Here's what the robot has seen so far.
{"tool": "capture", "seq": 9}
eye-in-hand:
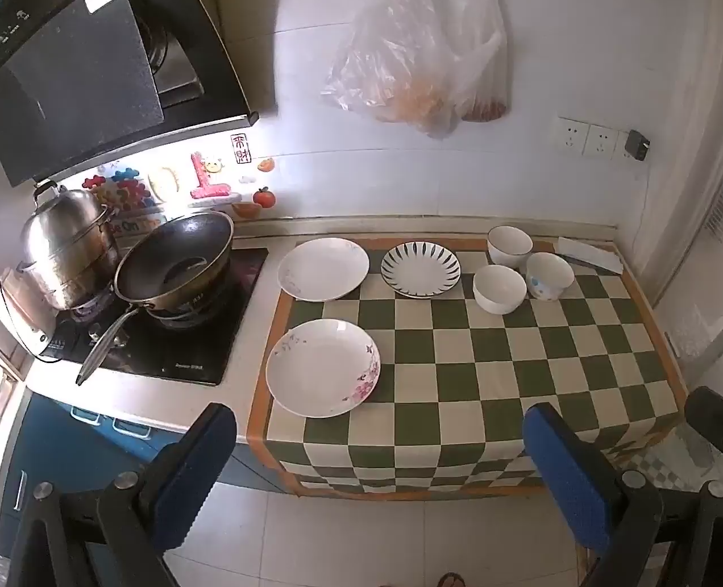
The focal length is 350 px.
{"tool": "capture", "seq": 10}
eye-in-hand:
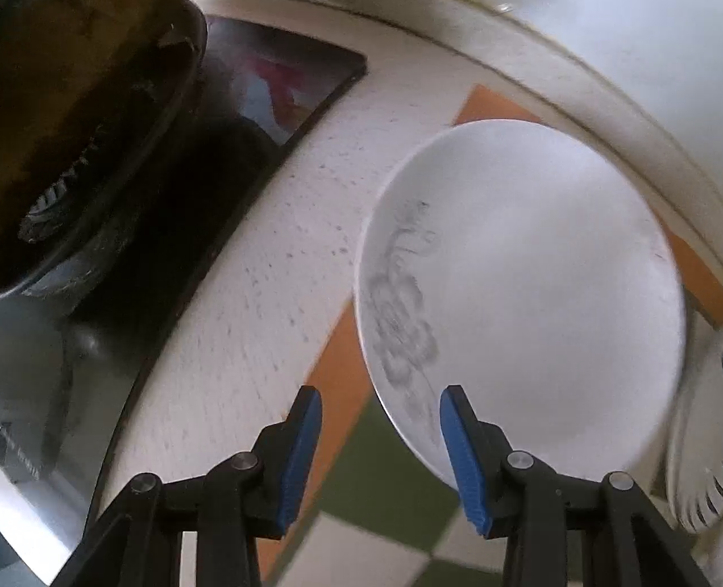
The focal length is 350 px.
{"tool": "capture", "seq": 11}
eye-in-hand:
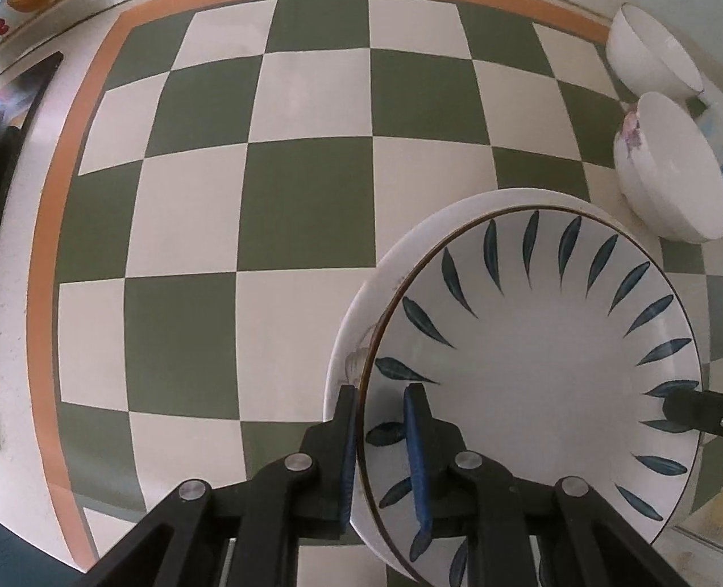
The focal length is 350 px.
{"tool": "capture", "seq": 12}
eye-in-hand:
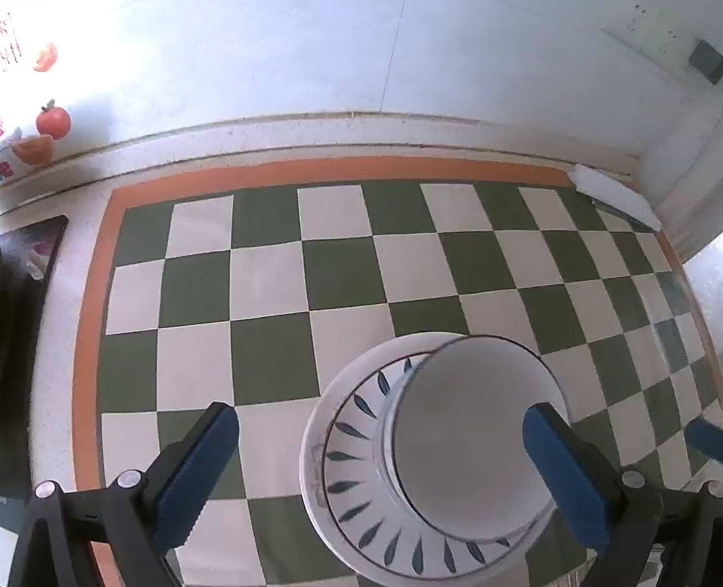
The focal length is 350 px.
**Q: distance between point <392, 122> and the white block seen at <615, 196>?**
388 mm.

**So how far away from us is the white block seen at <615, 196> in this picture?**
452 mm.

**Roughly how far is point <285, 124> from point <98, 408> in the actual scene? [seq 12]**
376 mm.

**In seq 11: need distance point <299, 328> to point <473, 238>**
96 mm.

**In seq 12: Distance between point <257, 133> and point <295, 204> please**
117 mm.

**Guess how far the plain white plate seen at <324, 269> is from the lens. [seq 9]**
813 mm.

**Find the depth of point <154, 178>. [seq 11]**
182 mm.

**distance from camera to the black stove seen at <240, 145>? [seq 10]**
191 mm.

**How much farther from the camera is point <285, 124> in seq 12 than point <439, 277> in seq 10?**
203 mm.

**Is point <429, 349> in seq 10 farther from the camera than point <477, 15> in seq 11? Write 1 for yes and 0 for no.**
0

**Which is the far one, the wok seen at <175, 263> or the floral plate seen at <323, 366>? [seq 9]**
The wok.

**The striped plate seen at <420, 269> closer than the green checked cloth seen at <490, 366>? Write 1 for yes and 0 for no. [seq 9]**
0

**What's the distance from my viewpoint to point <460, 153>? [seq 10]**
175 mm.

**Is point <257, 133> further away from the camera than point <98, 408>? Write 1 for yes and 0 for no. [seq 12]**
1

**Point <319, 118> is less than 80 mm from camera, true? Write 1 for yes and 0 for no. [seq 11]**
0

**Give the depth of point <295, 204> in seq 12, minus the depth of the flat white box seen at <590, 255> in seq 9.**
-388 mm.

